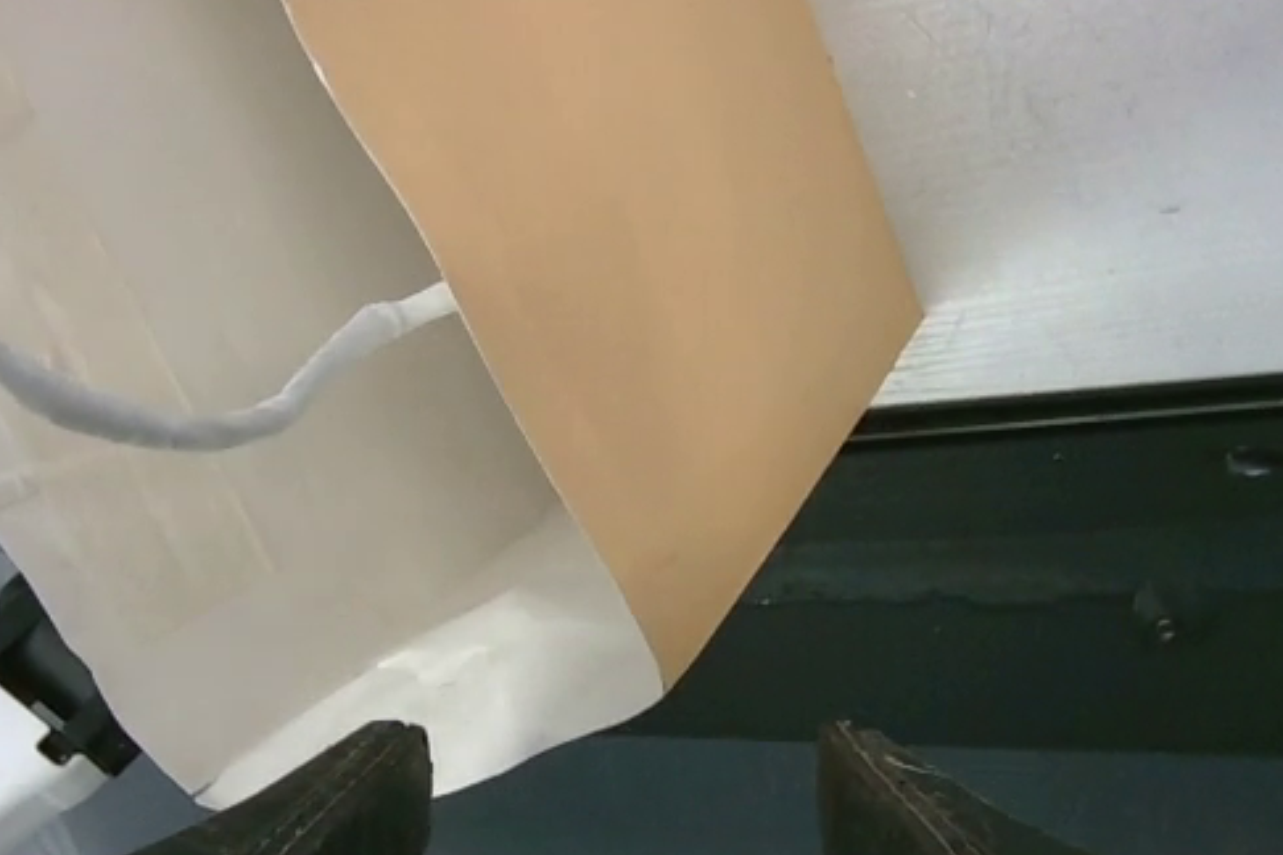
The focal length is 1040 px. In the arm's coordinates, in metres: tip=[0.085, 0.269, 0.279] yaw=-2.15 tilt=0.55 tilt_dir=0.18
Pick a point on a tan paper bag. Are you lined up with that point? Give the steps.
Tan paper bag: pixel (510, 59)
Spot straight below the gripper: (890, 327)
Error right in the picture ≈ -0.059 m
Error up in the picture ≈ 0.081 m
Picture right, in the arm's axes = (cos(yaw), sin(yaw)) = (cos(-2.15), sin(-2.15)) = (-0.547, -0.837)
Picture up, in the arm's axes = (-sin(yaw), cos(yaw)) = (0.837, -0.547)
Move = error right × picture right + error up × picture up = -0.059 × (-0.547, -0.837) + 0.081 × (0.837, -0.547) = (0.100, 0.005) m
New position = tip + move = (0.085, 0.269) + (0.100, 0.005) = (0.185, 0.274) m
Distance to move = √(0.100² + 0.005²) = 0.100 m
Lined up (within 0.02 m)? 0.100 ≥ 0.02, so no
